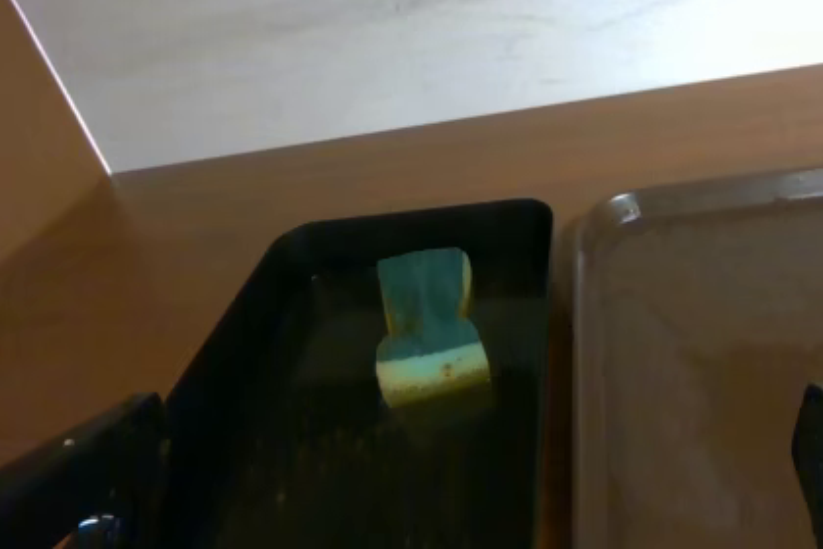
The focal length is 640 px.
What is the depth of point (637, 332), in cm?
33.7
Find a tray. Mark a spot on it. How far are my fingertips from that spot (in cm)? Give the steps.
Where the fingertips would meet: at (482, 422), depth ≈ 9.5 cm
Tray: at (330, 432), depth ≈ 32.1 cm
Forward = object depth − fingertip depth = 32.1 − 9.5 = 22.6 cm
Right of the fingertips ≈ -7.9 cm
Down from the fingertips ≈ 8.5 cm
Straight-line distance = √(forward² + right² + down²) = √(22.6² + (-7.9)² + 8.5²) = 25.4 cm
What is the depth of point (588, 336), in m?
0.334
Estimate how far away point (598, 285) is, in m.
0.374
